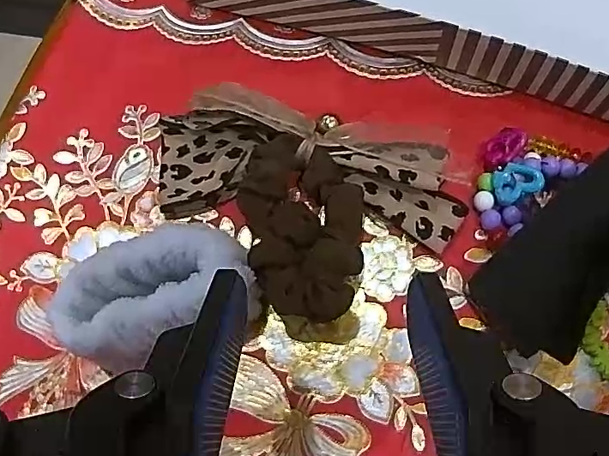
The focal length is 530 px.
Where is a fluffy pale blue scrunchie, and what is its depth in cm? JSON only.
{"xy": [137, 289], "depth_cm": 18.7}
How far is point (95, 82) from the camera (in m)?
0.268
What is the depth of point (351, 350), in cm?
21.3
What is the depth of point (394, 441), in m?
0.196
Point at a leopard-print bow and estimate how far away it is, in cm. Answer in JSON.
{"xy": [208, 146], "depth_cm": 24.8}
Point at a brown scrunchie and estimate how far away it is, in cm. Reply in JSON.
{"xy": [304, 261], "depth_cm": 19.7}
